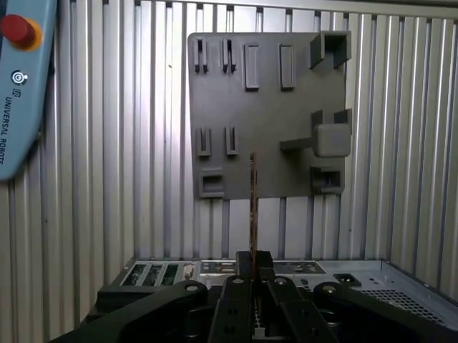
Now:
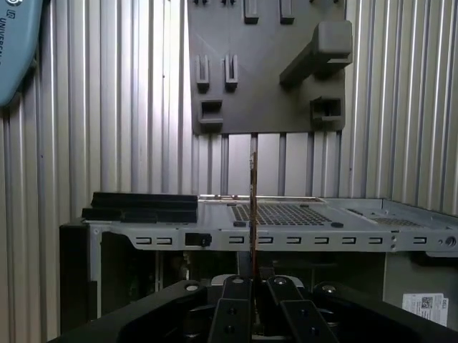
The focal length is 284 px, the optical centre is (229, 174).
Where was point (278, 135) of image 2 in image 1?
[278, 198]
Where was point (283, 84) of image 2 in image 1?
[284, 151]
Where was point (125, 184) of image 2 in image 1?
[128, 247]
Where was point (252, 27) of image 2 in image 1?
[253, 95]
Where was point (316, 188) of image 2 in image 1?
[316, 248]
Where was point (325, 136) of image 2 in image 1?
[324, 198]
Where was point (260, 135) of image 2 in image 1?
[260, 199]
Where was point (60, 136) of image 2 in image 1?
[64, 202]
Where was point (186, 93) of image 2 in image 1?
[187, 158]
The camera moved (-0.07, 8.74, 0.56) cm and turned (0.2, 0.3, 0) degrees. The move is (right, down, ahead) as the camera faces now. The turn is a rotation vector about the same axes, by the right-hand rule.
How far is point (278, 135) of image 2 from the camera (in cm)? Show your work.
In image 1: (278, 198)
Lens distortion: small
Without the rotation = (278, 198) rotated by (-0.2, -0.3, 0) degrees = (276, 199)
Disparity in y = 199 - 135 = 64 px
Pixels from centre = 199 - 174 = 25 px
Depth = (focal length · move down - pixels from centre · move ahead) / disparity = (284 · 8.74 - 25 · 0.56) / 64 = (2482.16 - 14) / 64 = 2468.16 / 64 = 38.6 cm
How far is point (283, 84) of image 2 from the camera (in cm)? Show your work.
In image 1: (284, 151)
Lens distortion: small
Without the rotation = (284, 151) rotated by (-0.2, -0.3, 0) degrees = (282, 152)
Disparity in y = 152 - 84 = 68 px
Pixels from centre = 152 - 174 = -22 px
Depth = (focal length · move down - pixels from centre · move ahead) / disparity = (284 · 8.74 - (-22) · 0.56) / 68 = (2482.16 - (-12.32)) / 68 = 2494.48 / 68 = 36.7 cm
